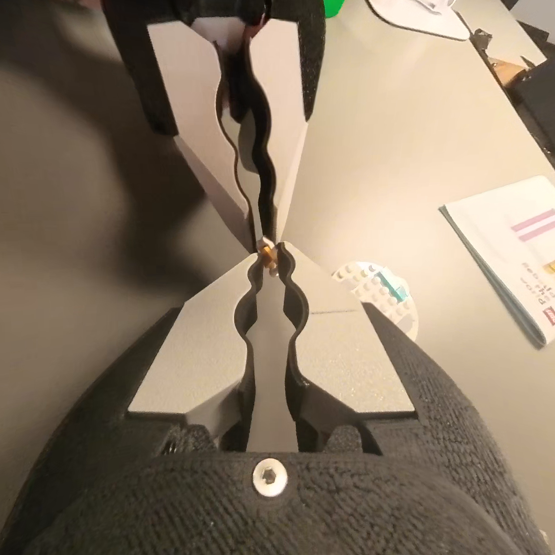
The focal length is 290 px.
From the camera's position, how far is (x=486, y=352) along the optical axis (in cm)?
19.8

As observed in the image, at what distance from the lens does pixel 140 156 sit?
0.183 m

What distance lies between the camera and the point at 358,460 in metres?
0.053

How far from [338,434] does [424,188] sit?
0.250 metres

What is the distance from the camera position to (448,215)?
246 millimetres

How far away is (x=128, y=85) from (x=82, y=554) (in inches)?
9.96

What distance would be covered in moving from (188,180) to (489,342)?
0.754ft

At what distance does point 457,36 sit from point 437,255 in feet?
1.290

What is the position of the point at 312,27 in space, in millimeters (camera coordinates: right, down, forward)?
(15, -112, 129)

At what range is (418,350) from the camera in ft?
0.263

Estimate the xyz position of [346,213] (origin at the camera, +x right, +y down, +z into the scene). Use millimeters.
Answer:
(51, -47, 215)

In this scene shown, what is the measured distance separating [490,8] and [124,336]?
2.540ft

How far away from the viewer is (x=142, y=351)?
79 mm

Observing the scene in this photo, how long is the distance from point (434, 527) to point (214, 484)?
35 mm

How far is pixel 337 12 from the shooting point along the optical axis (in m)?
0.332

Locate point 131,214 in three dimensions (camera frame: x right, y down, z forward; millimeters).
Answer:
(-84, -36, 166)

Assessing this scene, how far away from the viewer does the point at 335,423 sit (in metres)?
0.067

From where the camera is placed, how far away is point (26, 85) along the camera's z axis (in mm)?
181
